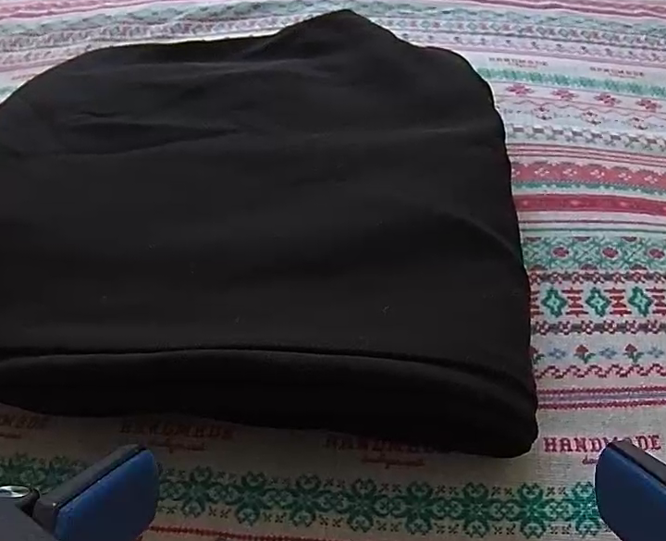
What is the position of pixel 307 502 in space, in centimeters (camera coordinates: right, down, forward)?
(-0.8, 6.8, 19.4)

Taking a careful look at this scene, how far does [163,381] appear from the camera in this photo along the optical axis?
190 millimetres

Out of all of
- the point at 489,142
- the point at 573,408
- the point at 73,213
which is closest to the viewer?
the point at 573,408

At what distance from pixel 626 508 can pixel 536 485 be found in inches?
3.53

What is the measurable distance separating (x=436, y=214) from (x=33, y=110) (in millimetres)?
204

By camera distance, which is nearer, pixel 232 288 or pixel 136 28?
pixel 232 288

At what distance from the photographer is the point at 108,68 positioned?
0.360 metres

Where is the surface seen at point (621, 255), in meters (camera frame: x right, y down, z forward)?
(0.119, -0.006, 0.267)

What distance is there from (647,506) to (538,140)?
0.894 feet

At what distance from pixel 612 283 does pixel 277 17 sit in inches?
13.74

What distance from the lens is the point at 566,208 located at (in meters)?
0.296

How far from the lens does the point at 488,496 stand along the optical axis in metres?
0.191

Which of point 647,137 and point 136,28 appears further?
point 136,28

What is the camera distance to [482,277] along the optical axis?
0.722 feet

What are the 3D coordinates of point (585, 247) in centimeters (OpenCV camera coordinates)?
(10.5, -1.0, 27.4)

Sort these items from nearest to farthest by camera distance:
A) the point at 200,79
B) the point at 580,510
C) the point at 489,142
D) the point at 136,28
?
the point at 580,510
the point at 489,142
the point at 200,79
the point at 136,28

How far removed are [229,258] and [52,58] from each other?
35.2 centimetres

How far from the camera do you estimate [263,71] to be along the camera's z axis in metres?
0.353

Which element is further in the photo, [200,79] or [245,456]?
[200,79]

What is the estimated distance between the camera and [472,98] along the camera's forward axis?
32.0 centimetres

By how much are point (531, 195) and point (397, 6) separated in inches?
10.63

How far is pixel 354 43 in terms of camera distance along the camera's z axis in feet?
1.221

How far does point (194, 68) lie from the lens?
35.9 centimetres
